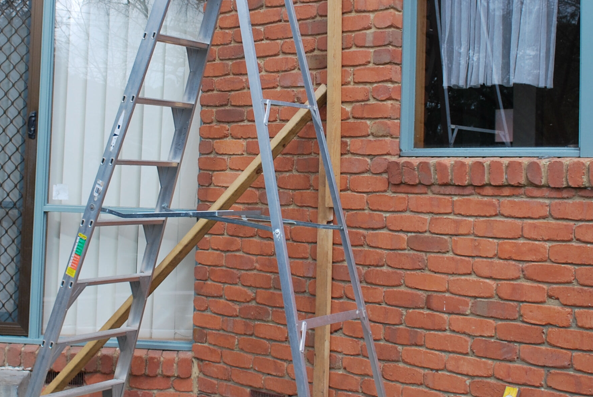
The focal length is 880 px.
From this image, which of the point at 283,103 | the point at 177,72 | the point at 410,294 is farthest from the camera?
the point at 177,72

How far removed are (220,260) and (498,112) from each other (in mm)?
1746

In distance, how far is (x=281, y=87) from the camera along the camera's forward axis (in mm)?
4667

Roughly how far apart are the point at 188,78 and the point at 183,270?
1275 millimetres

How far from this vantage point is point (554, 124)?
3.94 m

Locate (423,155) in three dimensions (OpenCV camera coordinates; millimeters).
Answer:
(599, -212, 4260)

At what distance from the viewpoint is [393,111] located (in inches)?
168

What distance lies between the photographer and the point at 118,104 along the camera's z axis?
17.0 feet

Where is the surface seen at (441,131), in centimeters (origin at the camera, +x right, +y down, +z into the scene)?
(69, -33, 428)

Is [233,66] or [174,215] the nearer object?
[174,215]

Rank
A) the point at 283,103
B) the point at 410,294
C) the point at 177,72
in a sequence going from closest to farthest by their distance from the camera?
the point at 283,103
the point at 410,294
the point at 177,72

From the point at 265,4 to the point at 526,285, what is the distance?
2.01m

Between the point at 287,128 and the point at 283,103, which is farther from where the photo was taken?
the point at 287,128

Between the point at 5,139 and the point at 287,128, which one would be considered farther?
the point at 5,139

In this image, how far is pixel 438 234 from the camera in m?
4.12

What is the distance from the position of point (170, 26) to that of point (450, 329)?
238 cm

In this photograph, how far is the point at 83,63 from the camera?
16.9 feet

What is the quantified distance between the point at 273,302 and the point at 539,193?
1565 millimetres

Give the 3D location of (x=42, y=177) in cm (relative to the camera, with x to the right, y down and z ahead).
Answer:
(-149, -12, 509)

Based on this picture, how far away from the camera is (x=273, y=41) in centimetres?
469

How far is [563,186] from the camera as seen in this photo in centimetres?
372

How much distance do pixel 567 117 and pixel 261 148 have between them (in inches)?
53.9

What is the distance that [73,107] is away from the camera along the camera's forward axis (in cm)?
516
